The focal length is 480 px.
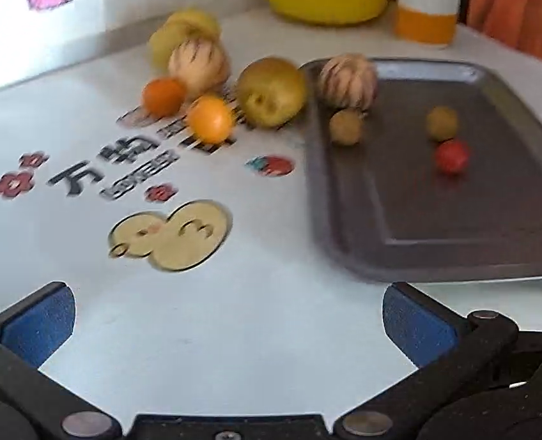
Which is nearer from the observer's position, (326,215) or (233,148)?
(326,215)

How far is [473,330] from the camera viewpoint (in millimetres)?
89

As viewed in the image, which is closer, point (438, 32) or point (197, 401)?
point (197, 401)

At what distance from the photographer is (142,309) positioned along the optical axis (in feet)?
0.701

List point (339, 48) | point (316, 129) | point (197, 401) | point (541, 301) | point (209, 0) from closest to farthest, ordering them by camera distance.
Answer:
point (197, 401), point (541, 301), point (316, 129), point (339, 48), point (209, 0)

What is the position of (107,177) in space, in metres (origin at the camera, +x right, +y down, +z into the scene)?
(-0.104, -0.027, 0.294)

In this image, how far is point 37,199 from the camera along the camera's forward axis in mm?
272

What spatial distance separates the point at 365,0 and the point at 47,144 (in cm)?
40.4

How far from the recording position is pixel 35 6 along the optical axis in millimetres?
362

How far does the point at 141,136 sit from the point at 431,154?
0.210m

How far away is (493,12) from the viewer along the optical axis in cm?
74.4

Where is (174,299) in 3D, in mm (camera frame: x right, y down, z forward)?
(-44, 38, 219)

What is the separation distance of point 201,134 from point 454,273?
0.188 metres

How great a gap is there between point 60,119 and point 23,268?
0.550 feet

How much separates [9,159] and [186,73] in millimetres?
151

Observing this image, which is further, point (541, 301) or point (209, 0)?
point (209, 0)

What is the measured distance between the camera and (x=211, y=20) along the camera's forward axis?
1.472 ft

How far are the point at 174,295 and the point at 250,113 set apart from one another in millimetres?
159

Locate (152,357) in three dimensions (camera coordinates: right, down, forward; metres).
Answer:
(-0.049, 0.059, 0.194)

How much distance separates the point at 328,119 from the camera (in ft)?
1.181

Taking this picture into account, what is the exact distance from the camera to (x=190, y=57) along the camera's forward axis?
356 millimetres

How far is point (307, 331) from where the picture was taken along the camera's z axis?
0.209m

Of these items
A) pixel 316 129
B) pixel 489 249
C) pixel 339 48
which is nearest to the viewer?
pixel 489 249
